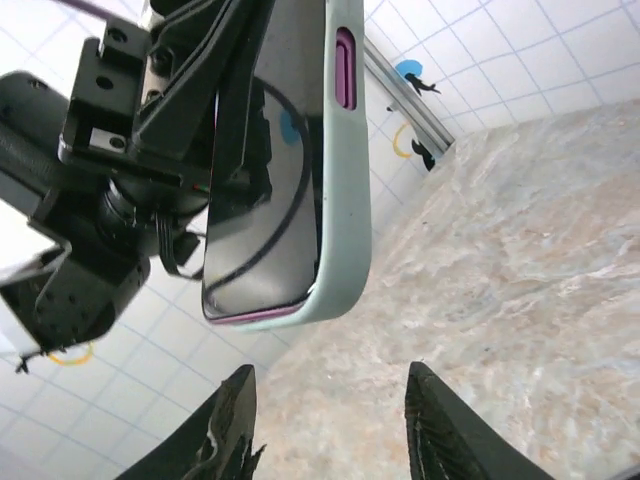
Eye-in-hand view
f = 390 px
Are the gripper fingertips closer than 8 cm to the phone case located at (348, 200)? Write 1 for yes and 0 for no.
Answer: 1
